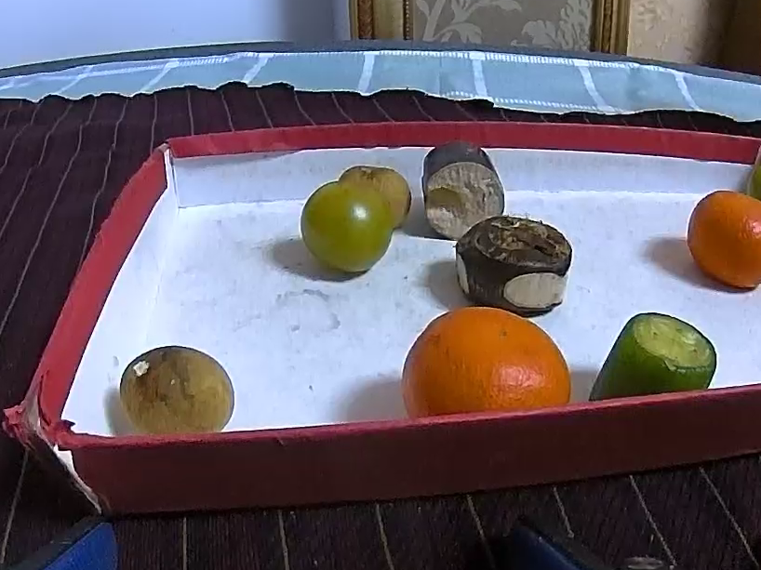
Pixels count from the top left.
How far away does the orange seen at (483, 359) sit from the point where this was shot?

16.0 centimeters

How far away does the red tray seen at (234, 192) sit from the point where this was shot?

30.2 centimeters

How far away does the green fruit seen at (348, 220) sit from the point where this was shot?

24.2 centimeters

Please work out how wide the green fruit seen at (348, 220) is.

3.2 centimeters

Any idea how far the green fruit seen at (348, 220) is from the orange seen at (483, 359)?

10.0 centimeters

